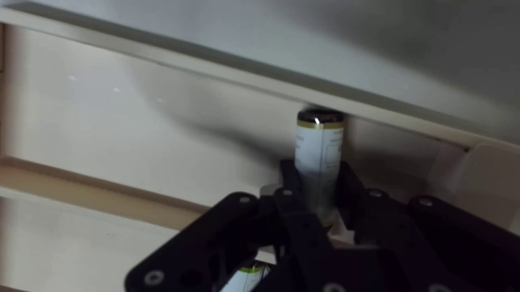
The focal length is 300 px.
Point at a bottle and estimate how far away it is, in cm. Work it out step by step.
Location: (319, 150)
Endpoints: (294, 165), (339, 169)
Apparent span = √((339 - 294)² + (169 - 165)²) = 45 px
Physical span ≈ 2.3 cm
Distance from the camera = focal length × physical span / apparent span = 300 × 2.3 / 45 = 15.3 cm
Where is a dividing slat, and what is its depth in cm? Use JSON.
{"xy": [101, 198], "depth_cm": 16.6}
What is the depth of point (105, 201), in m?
0.165
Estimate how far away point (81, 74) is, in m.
0.161
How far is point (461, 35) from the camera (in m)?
0.160
